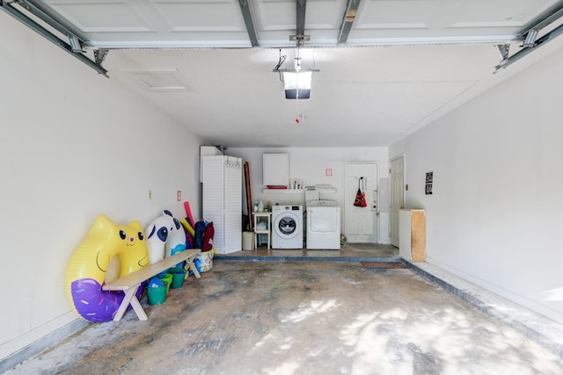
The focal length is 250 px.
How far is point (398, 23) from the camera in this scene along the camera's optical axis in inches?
56.0

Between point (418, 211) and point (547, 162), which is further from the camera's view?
point (418, 211)

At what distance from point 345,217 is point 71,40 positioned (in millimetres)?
5476

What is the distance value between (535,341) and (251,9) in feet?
10.4

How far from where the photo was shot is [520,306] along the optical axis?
2.42m

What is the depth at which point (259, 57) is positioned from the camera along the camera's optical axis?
7.00 ft

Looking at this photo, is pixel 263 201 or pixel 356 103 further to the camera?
pixel 263 201

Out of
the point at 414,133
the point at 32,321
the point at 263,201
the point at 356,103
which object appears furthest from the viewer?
the point at 263,201

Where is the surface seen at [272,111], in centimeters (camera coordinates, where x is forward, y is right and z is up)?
(352, -13, 106)

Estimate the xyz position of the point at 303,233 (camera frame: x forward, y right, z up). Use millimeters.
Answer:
(5594, 481, -1020)

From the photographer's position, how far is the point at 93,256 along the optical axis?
2.11 meters

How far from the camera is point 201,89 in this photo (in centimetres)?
277

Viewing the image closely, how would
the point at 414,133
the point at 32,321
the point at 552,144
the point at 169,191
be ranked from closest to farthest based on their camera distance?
the point at 32,321
the point at 552,144
the point at 169,191
the point at 414,133

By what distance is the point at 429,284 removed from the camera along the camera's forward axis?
11.1 ft

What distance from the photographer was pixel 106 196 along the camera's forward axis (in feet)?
8.27

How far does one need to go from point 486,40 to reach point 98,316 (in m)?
3.58

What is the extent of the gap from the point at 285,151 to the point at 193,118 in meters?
2.61

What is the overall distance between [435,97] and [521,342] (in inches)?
99.9

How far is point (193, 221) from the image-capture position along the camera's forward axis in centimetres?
455

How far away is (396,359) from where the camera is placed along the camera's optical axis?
183 cm

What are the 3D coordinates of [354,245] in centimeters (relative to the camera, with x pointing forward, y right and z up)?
(567, 166, -131)

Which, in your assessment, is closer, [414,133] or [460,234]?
[460,234]

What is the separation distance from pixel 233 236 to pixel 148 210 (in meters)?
2.01
